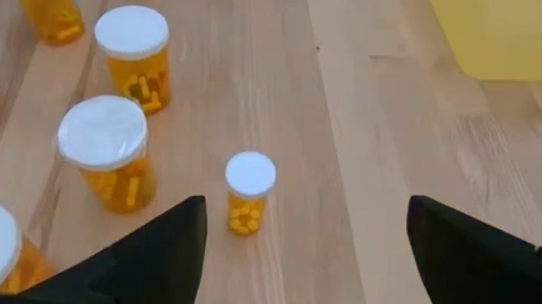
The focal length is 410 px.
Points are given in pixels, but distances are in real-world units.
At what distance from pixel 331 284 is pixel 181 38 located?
0.766ft

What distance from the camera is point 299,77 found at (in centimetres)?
33.6

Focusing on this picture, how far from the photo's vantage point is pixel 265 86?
1.073 feet

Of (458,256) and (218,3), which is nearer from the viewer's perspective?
(458,256)

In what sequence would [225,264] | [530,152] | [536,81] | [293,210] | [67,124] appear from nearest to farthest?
[67,124] → [225,264] → [293,210] → [530,152] → [536,81]

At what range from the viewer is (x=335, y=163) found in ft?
0.96

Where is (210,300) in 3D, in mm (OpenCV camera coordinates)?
(-35, 85, 234)

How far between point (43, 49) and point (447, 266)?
0.34 metres

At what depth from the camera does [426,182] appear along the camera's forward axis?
293 mm

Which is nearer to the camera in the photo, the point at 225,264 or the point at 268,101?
the point at 225,264

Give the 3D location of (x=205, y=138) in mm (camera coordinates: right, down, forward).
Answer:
(-47, -10, 294)

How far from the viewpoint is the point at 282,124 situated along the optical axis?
30.8 centimetres

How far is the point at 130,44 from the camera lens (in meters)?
0.25

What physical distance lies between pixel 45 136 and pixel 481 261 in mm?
284

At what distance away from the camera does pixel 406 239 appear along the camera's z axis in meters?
0.27

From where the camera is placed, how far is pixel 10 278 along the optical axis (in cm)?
17.5

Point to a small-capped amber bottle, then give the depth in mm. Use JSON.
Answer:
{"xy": [248, 192], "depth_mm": 205}

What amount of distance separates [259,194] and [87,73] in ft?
0.63
